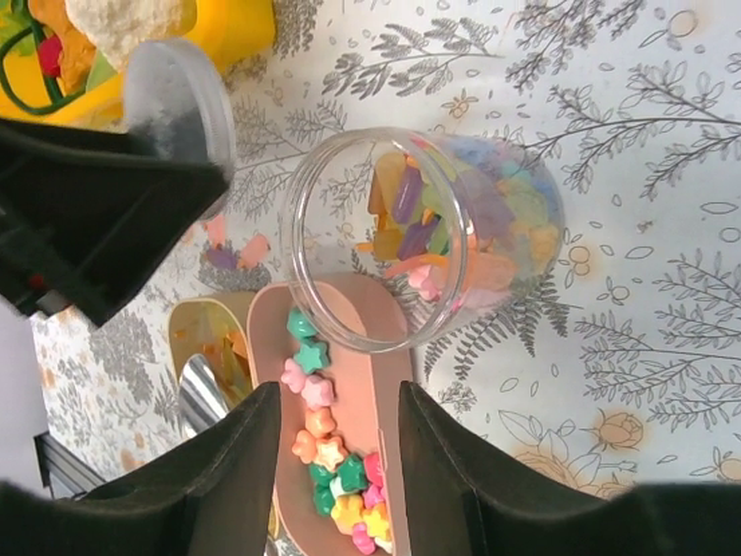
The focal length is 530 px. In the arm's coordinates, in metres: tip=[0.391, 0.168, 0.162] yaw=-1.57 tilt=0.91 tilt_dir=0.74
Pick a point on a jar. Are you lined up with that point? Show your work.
Jar: pixel (448, 217)
Where the gripper would land if it went straight down: (539, 311)
Offset right in the image: about 0.001 m
Offset up in the image: about 0.048 m
Image right, in the arm's axes = (cos(yaw), sin(yaw)) = (cos(-1.57), sin(-1.57)) = (0.001, -1.000)
Image up, in the arm's axes = (-sin(yaw), cos(yaw)) = (1.000, 0.001)
Move = offset right * image right + offset up * image up = 0.001 * (0.001, -1.000) + 0.048 * (1.000, 0.001) = (0.048, -0.001) m
New position = tip + move = (0.391, 0.168) + (0.048, -0.001) = (0.439, 0.167) m
Distance to move = sqrt(0.048^2 + (-0.001)^2) = 0.048 m
Lined up (within 0.02 m)? 0.048 >= 0.02, so no
